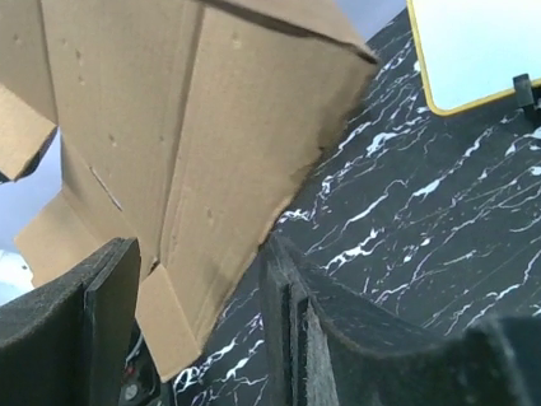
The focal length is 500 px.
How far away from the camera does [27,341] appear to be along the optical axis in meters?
0.068

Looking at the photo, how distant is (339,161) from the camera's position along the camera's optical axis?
25.46 inches

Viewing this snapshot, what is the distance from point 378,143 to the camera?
617mm

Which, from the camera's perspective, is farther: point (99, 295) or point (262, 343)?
point (262, 343)

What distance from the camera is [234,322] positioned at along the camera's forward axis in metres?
0.560

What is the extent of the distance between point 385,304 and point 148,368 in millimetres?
302

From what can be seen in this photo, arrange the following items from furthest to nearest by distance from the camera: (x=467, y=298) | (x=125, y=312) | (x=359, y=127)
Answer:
(x=359, y=127) → (x=467, y=298) → (x=125, y=312)

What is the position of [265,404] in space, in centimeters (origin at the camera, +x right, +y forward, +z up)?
(-0.5, 45.5, -18.1)

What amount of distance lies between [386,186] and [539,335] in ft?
1.735

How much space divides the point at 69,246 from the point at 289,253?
0.667 feet

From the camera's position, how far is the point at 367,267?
0.491m

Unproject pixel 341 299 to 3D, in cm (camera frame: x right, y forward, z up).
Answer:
(1.3, 9.5, -1.8)

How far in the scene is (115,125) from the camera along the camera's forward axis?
0.189 meters

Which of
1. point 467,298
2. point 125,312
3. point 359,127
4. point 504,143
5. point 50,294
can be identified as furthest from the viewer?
point 359,127

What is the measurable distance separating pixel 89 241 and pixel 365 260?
0.295 meters

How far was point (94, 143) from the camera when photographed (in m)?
0.215

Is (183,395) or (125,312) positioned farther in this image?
(183,395)

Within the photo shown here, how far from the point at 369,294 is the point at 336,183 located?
0.184 m

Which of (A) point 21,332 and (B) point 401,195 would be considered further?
(B) point 401,195

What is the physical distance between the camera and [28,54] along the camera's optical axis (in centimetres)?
21.9

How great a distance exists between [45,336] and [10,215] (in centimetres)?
85.0

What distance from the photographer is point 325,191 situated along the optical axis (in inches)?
24.45

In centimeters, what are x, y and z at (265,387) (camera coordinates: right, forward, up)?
(-0.5, 46.8, -17.1)
